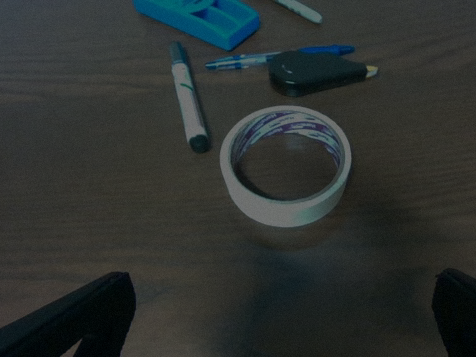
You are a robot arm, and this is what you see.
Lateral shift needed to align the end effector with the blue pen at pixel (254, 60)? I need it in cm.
2.6 cm left.
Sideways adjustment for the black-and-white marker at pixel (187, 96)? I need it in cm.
7.8 cm left.
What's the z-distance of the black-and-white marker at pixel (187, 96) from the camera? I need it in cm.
26.8 cm.
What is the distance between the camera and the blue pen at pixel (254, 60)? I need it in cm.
30.6 cm.
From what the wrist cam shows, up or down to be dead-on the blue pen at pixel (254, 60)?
Up.
